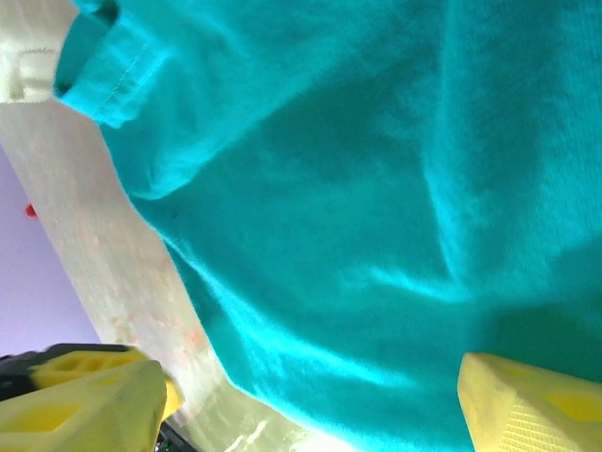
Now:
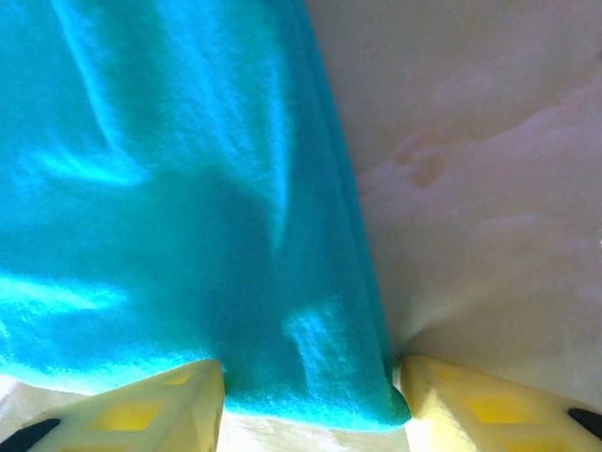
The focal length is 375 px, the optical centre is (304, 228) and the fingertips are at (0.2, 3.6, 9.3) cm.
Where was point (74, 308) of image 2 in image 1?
[357, 377]
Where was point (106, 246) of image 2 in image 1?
[408, 339]
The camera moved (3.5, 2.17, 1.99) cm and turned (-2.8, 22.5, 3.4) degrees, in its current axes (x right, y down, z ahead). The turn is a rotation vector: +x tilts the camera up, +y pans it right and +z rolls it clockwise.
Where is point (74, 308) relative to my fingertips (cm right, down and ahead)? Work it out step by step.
In image 1: (357, 377)
Lens distortion: small
With the camera's turn undone = (357, 377) rotated by (2.8, -22.5, -3.4) degrees = (216, 359)
Shift in x = 216 - 74 = 142 px
Pixels from centre = 216 - 304 = -88 px
Depth = (focal length × move right - pixels from centre × move ahead) / shift = (375 × 3.5 - (-88) × 1.99) / 142 = (1312.5 - (-175.12)) / 142 = 1487.62 / 142 = 10.5 cm
Right of the camera = (x - centre x) × depth / focal length = (74 - 304) × 10.5 / 375 = -6.4 cm
Down from the camera = (y - centre y) × depth / focal length = (308 - 228) × 10.5 / 375 = 2.2 cm
Offset = (right, down, depth) - fingertips = (-6.4, 2.2, 10.5) - (0.2, 3.6, 9.3) = (-6.6, -1.4, 1.2) cm
If I closed now, would that point be between the fingertips? no
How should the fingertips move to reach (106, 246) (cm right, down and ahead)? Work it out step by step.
In image 1: (408, 339)
Lens distortion: small
With the camera's turn undone = (408, 339) rotated by (2.8, -22.5, -3.4) degrees = (263, 314)
Shift in x = 263 - 106 = 157 px
Pixels from centre = 263 - 304 = -41 px
Depth = (focal length × move right - pixels from centre × move ahead) / shift = (375 × 3.5 - (-41) × 1.99) / 157 = (1312.5 - (-81.59)) / 157 = 1394.09 / 157 = 8.9 cm
Right of the camera = (x - centre x) × depth / focal length = (106 - 304) × 8.9 / 375 = -4.7 cm
Down from the camera = (y - centre y) × depth / focal length = (246 - 228) × 8.9 / 375 = 0.4 cm
Offset = (right, down, depth) - fingertips = (-4.7, 0.4, 8.9) - (0.2, 3.6, 9.3) = (-4.9, -3.2, -0.4) cm
If I closed now, would that point be between the fingertips? no
